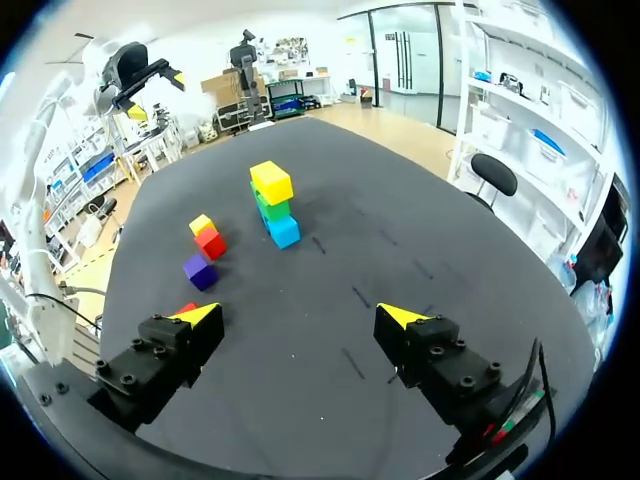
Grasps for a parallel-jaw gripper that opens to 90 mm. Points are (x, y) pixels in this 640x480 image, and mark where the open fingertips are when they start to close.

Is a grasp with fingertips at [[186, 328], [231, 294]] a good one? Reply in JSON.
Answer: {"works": false, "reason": "misses"}

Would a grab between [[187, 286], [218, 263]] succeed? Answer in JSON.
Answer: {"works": true}

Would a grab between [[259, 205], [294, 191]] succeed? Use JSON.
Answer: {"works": true}

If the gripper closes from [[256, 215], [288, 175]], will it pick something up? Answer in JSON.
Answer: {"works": true}

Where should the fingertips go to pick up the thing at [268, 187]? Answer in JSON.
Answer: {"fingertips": [[250, 204], [294, 182]]}

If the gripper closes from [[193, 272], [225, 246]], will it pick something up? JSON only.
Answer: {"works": false, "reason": "blocked"}

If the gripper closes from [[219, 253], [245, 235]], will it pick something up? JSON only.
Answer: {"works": false, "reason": "finger_hits_object"}

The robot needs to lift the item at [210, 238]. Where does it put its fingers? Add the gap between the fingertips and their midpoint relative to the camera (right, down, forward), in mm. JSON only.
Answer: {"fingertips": [[196, 259], [229, 235]], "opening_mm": 59, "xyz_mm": [-133, 21, 281]}

